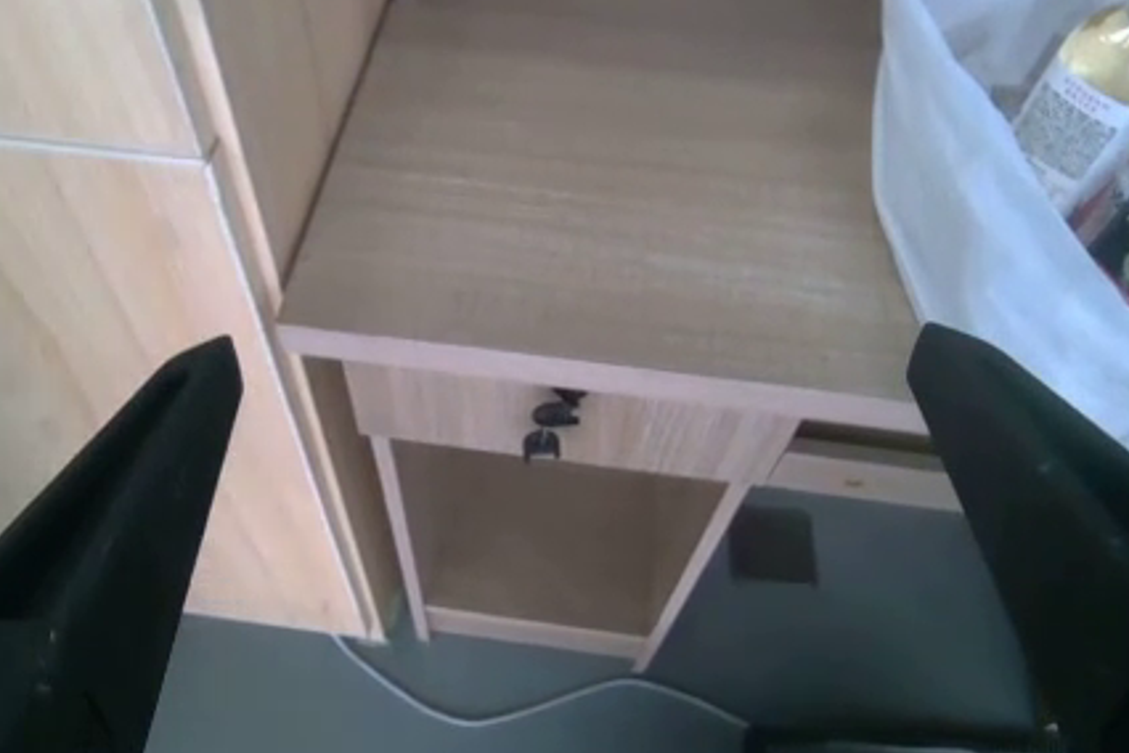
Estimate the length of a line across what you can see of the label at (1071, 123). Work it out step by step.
True size ≈ 5.7 cm
Edge pixels: (1034, 90), (1117, 165)
Size in pixels = sqrt((1117 - 1034)^2 + (165 - 90)^2) = 112 px
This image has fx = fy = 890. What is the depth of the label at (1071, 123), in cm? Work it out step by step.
Depth = focal length * true size / size in pixels = 890 * 5.7 / 112 = 45.3 cm
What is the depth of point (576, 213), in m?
0.546
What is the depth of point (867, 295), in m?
0.514
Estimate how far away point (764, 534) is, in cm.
118.0
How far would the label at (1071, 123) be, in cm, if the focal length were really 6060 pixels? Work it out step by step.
Depth = focal length * true size / size in pixels = 6060 * 5.7 / 112 = 308.4 cm
